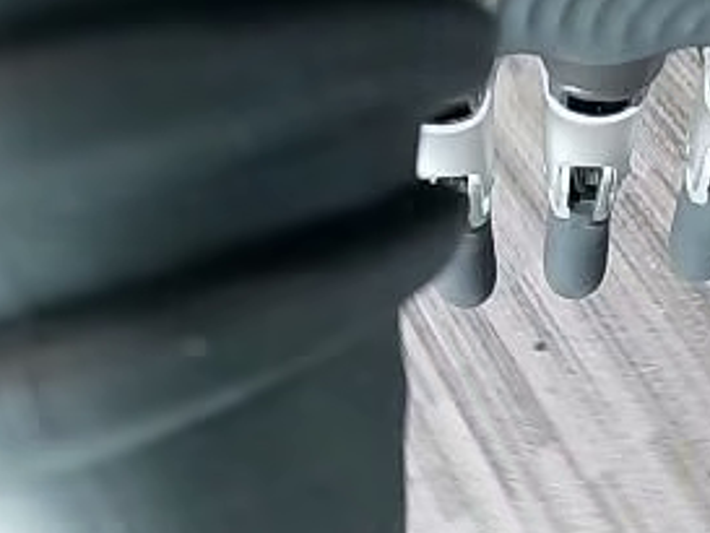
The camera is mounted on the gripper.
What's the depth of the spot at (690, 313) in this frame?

Roughly 57 cm.

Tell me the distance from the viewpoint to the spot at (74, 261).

Roughly 5 cm.

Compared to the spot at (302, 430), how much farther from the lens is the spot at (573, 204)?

Roughly 10 cm.

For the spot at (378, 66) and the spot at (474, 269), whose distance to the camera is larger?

The spot at (474, 269).

